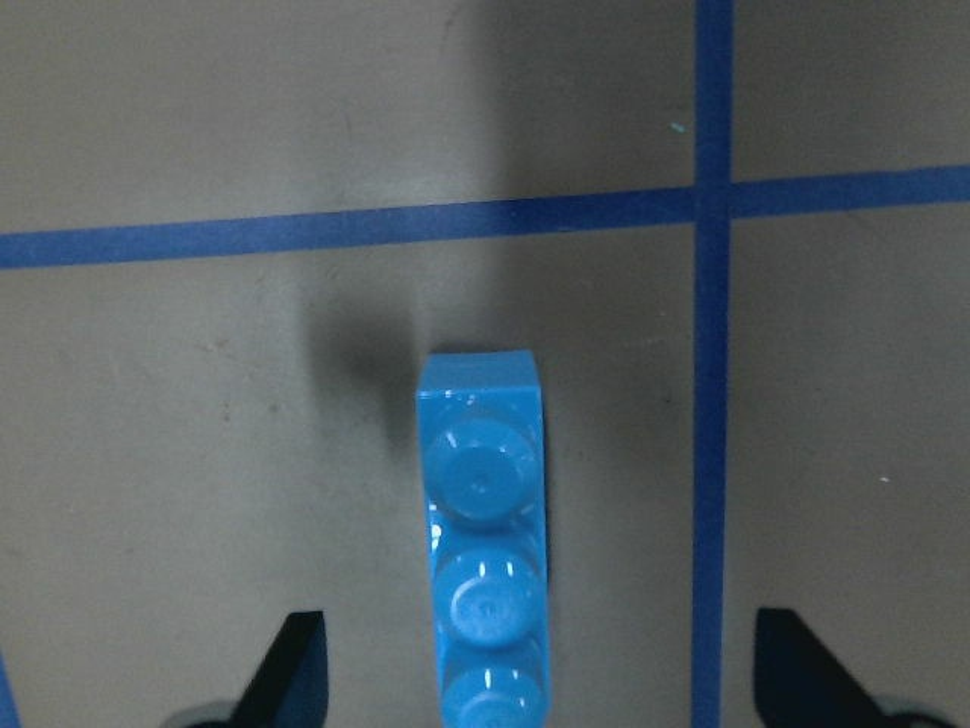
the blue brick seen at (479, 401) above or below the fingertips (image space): above
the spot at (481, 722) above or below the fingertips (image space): below
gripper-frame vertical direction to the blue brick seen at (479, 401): up
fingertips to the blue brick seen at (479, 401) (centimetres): 5
